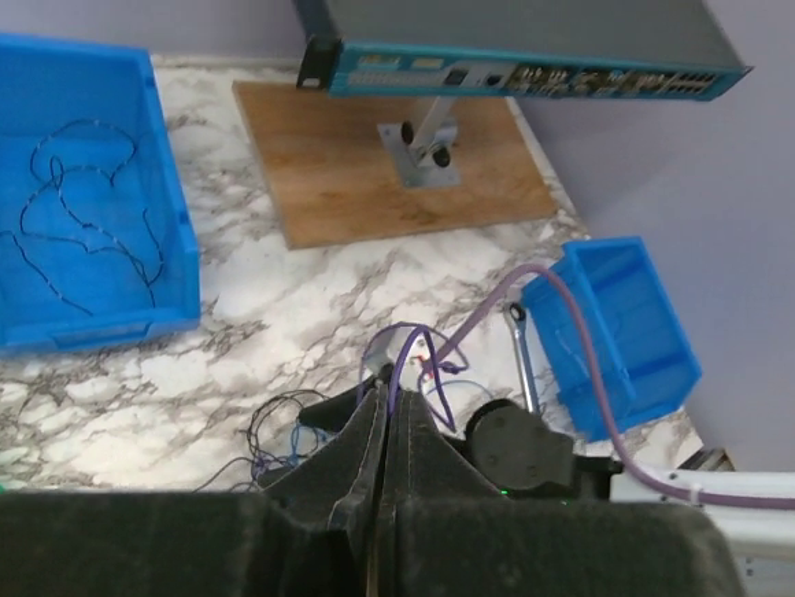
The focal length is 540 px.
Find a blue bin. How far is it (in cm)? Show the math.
Pixel: (89, 254)
Edge pixels: (89, 44), (89, 347)
Size in the image = 347 - 44 = 303 px
Real size ~ 25.4 cm
Depth = focal length * real size / size in the image = 540 * 25.4 / 303 = 45.3 cm
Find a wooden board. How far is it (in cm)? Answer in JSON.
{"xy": [339, 192], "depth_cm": 64.2}
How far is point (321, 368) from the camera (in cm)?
56.5
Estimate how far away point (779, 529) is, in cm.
32.2
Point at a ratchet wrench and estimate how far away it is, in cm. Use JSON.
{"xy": [516, 314], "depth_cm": 71.9}
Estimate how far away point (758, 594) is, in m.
0.434
